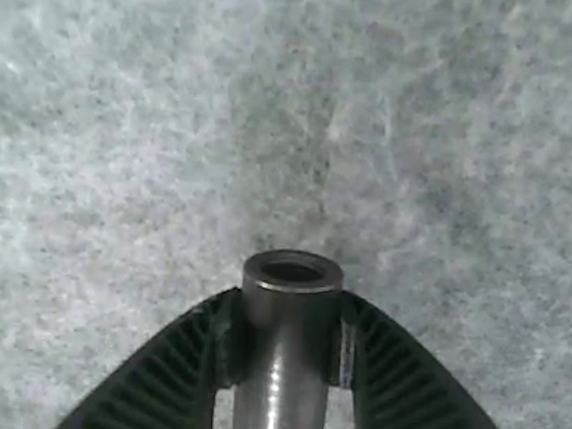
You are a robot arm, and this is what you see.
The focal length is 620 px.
Could you estimate how far the spot at (x=189, y=18) is from the camera? 4.7 inches
is the spot at (x=318, y=274) closer than 3.1 inches to the camera no
Work out how far the spot at (x=396, y=54) is from the camera's viewpoint. 4.6 inches
What's the depth of the spot at (x=314, y=295) in this frame? 4.4 inches
Is the separation between the spot at (x=469, y=167) and the camera under 3 inches? no
How far into the scene is the spot at (x=375, y=315), counting from the camera? 4.6 inches
I need to know if the spot at (x=245, y=85) is closer than 2 inches to the camera. no
Quick check: how far is the spot at (x=375, y=315) from the spot at (x=318, y=274)? 0.5 inches
